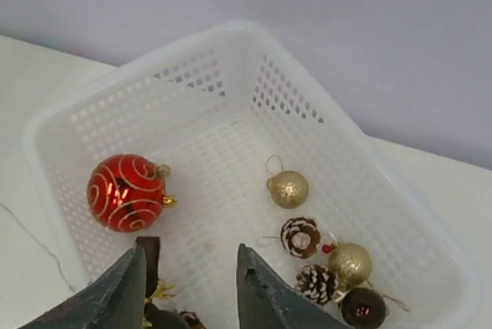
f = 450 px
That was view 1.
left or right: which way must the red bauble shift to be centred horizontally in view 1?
Right
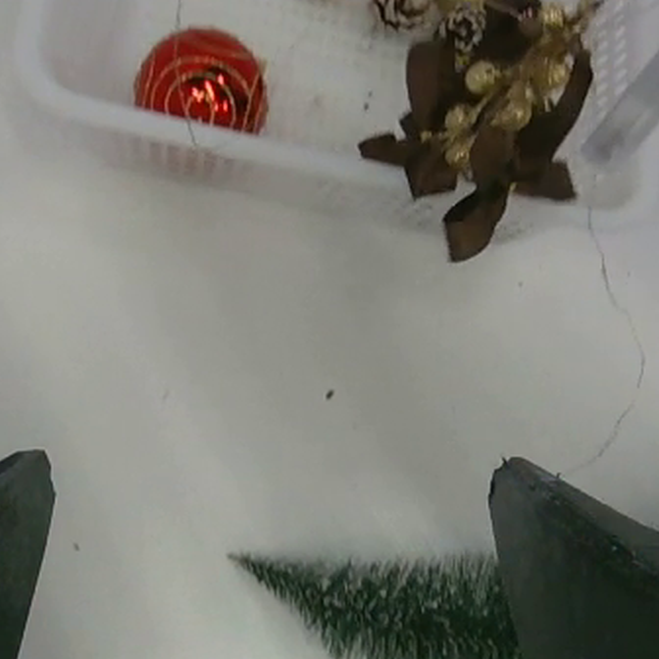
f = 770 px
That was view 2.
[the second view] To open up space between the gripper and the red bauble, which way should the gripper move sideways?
Right
